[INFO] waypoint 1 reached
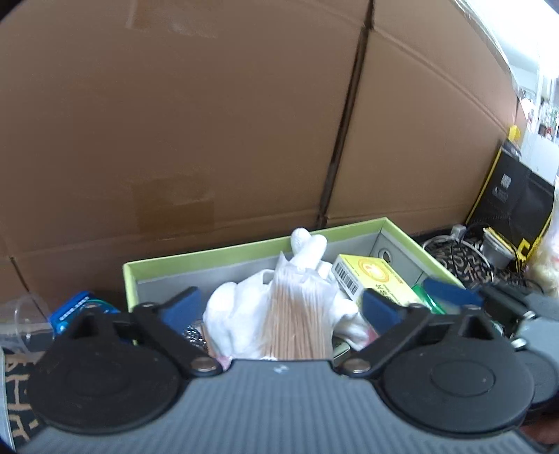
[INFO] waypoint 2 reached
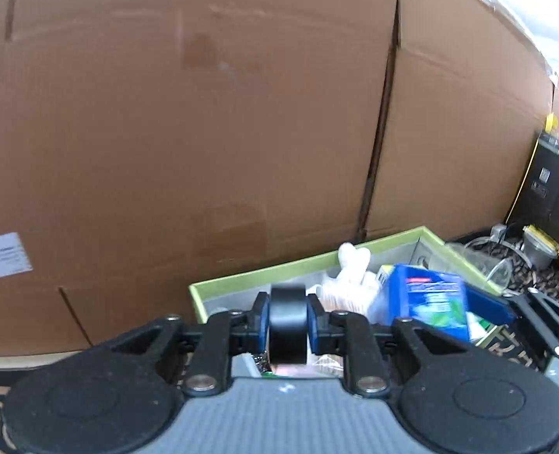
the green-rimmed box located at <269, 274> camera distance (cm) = 25.4
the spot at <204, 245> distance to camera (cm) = 26.7
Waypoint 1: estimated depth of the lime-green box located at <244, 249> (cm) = 21.4
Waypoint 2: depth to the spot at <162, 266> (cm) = 25.4
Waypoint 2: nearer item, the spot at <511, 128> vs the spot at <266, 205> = spot at <266, 205>
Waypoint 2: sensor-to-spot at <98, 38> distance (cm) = 14.0
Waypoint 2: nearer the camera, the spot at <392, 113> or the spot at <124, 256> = spot at <124, 256>
